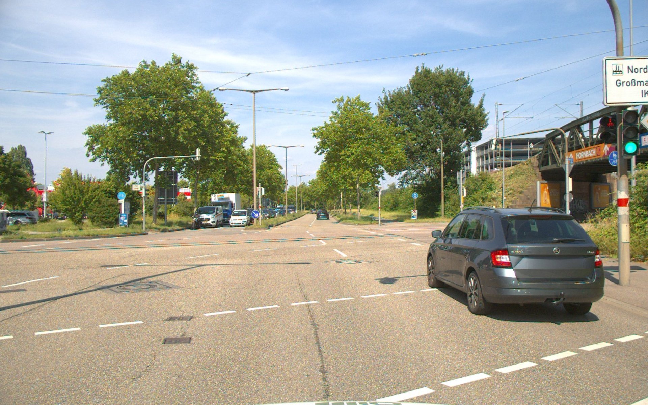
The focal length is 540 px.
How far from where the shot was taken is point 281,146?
79088 millimetres

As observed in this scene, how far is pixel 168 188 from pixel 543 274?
4265 centimetres

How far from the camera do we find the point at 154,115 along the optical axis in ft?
140

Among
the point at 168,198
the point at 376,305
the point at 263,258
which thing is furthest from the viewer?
the point at 168,198

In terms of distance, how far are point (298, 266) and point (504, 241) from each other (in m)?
7.22

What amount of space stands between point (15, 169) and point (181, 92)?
18746 millimetres

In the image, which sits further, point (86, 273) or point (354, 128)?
point (354, 128)

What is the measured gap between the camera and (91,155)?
1706 inches

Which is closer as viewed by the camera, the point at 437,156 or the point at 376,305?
the point at 376,305

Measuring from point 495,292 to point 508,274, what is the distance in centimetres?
33

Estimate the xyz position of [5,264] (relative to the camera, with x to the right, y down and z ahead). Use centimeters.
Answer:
(-877, 169, 1476)

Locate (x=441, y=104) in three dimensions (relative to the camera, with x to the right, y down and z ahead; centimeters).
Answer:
(1272, -1026, 6199)

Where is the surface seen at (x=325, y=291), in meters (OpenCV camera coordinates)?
(-0.06, 1.54, 9.54)

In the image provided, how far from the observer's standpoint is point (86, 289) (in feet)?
32.7

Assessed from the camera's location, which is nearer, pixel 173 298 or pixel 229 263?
pixel 173 298

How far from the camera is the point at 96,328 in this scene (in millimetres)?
6696

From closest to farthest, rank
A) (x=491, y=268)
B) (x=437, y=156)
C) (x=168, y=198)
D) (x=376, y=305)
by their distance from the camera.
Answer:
(x=491, y=268), (x=376, y=305), (x=168, y=198), (x=437, y=156)

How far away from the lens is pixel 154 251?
61.3 feet

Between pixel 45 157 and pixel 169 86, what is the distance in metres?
45.3

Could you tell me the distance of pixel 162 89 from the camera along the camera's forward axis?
43.0m

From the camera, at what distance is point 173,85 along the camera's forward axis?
4595 centimetres

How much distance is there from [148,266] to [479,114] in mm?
56055

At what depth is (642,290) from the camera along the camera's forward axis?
31.7ft
